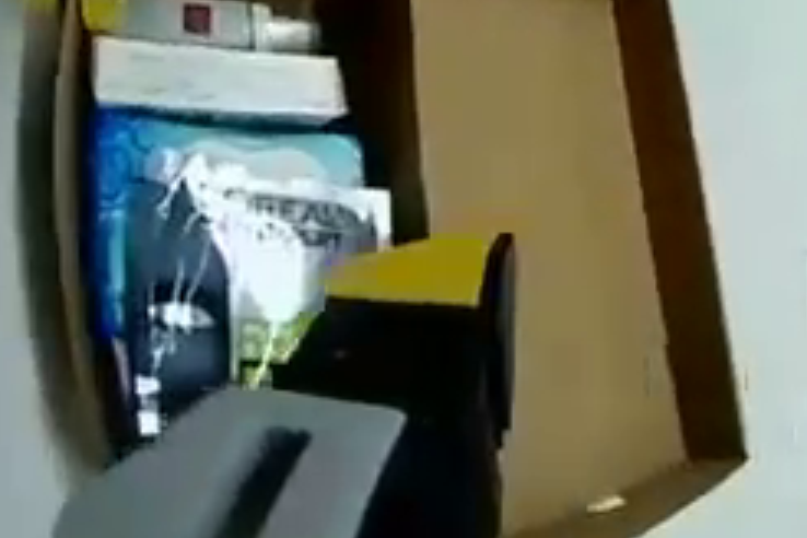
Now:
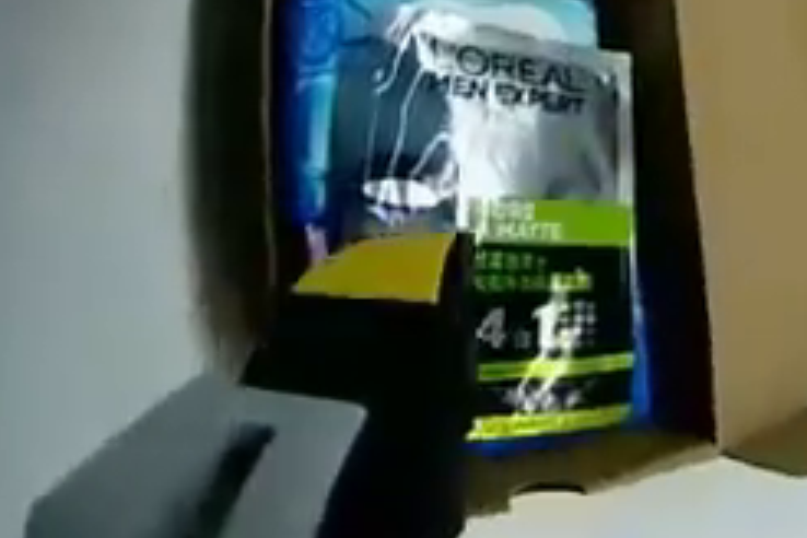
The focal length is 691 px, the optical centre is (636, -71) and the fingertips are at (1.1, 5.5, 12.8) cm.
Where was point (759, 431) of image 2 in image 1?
[523, 529]
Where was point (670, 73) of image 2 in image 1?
[420, 212]
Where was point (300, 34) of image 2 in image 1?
[98, 171]
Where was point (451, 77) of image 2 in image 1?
[218, 216]
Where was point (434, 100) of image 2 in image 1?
[205, 236]
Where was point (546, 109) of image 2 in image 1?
[306, 245]
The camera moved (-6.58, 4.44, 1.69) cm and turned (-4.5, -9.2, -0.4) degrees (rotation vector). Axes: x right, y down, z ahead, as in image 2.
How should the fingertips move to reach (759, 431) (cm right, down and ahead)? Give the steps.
In image 1: (523, 529)
Lens distortion: too large to triangulate
Depth by eye ≈ 23.4 cm
Right of the camera ≈ 5.2 cm
Down from the camera ≈ 21.4 cm
Offset = (right, down, depth) − fingertips = (5.2, 21.4, 23.4) − (1.1, 5.5, 12.8) = (4.1, 15.9, 10.6) cm
Would the fingertips close on that exact spot? no
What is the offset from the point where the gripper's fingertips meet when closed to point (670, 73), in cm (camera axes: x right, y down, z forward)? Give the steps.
In image 1: (420, 212)
Lens distortion: too large to triangulate
Depth by eye ≈ 28.7 cm
Right of the camera = (x − centre x) × depth / focal length = (670 − 636) × 28.7 / 691 = 1.4 cm
Down from the camera = (y − centre y) × depth / focal length = (73 − (-71)) × 28.7 / 691 = 6.0 cm
Offset = (right, down, depth) − fingertips = (1.4, 6.0, 28.7) − (1.1, 5.5, 12.8) = (0.3, 0.5, 15.9) cm
Would the fingertips close on that exact spot? no
